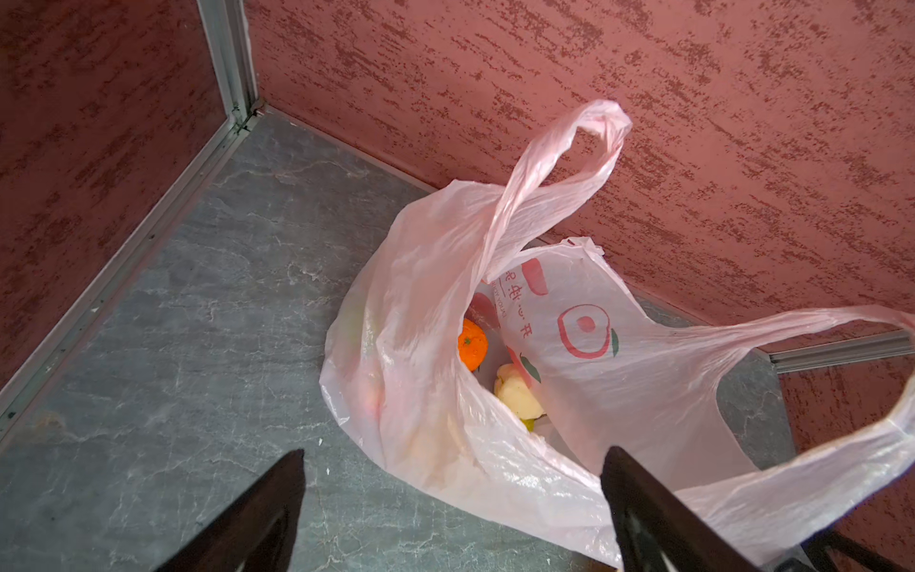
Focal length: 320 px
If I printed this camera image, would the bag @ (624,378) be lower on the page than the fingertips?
No.
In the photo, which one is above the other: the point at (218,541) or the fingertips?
In the photo, the fingertips are above the point at (218,541).
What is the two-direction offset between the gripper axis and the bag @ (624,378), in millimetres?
Move 163 mm right and 122 mm down.
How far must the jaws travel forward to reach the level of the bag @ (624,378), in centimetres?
Approx. 17.0 cm.
